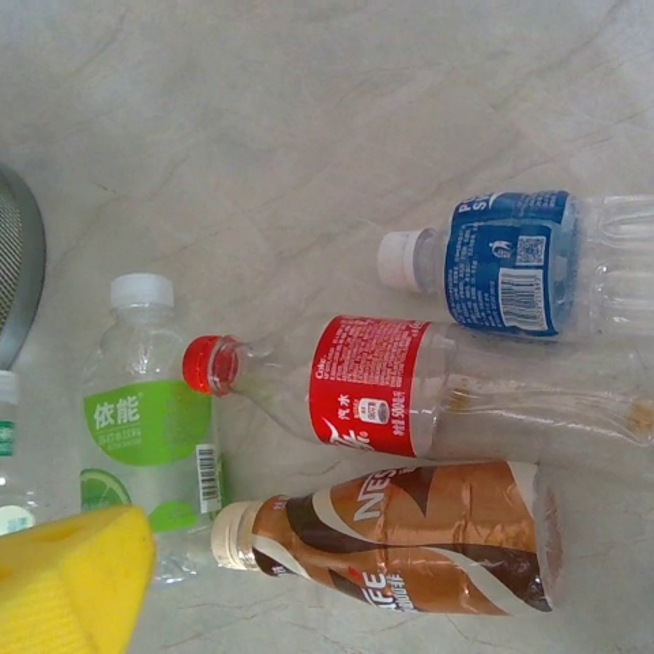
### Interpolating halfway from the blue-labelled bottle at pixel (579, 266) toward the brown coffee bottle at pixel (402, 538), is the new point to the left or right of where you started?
Left.

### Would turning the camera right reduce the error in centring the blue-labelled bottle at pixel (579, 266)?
Yes.

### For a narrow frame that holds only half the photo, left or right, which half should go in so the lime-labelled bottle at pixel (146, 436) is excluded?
Right.

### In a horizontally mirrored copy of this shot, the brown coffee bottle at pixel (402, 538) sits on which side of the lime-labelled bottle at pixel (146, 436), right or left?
Left.

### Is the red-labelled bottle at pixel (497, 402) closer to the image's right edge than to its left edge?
Yes.

